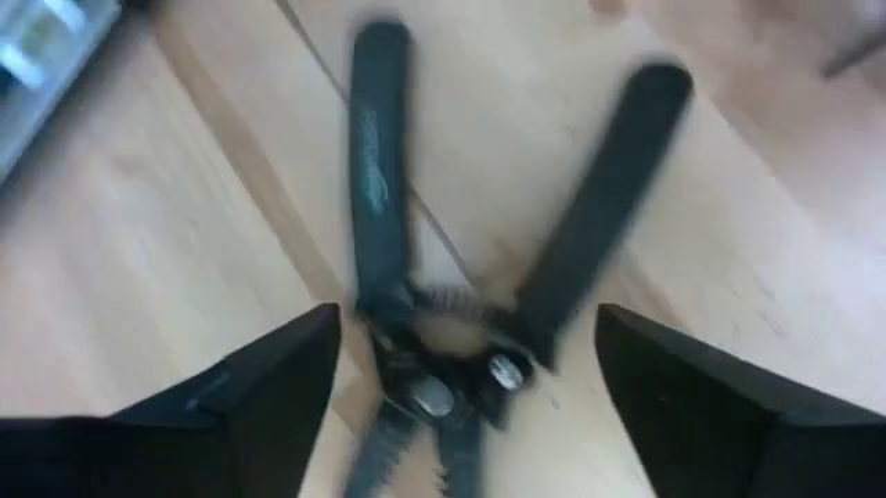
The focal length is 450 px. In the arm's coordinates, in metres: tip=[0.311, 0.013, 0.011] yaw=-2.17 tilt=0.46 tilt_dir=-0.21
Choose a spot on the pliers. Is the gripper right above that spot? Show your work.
Pliers: pixel (457, 299)
Spot straight below the gripper: (492, 312)
Gap right in the image ≈ -0.011 m
Gap up in the image ≈ 0.004 m
Image right, in the arm's axes = (cos(yaw), sin(yaw)) = (cos(-2.17), sin(-2.17)) = (-0.564, -0.826)
Image up, in the arm's axes = (-sin(yaw), cos(yaw)) = (0.826, -0.564)
Move = gap right · image right + gap up · image up = -0.011 · (-0.564, -0.826) + 0.004 · (0.826, -0.564) = (0.010, 0.007) m
New position = tip + move = (0.311, 0.013) + (0.010, 0.007) = (0.321, 0.020) m
Length of the move = √(0.010² + 0.007²) = 0.012 m
Lined up (within 0.02 m)? 0.012 < 0.02, so yes
